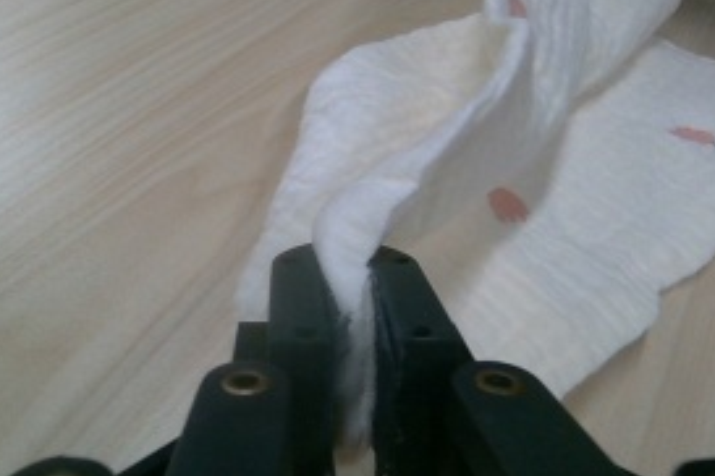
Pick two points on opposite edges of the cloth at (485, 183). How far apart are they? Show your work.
Real span ≈ 12.2 cm
Endpoints: (354, 51), (635, 336)
Span in pixels = sqrt((635 - 354)^2 + (336 - 51)^2) = 400 px
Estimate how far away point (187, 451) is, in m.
0.06
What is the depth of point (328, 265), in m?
0.10
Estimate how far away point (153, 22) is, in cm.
24.3
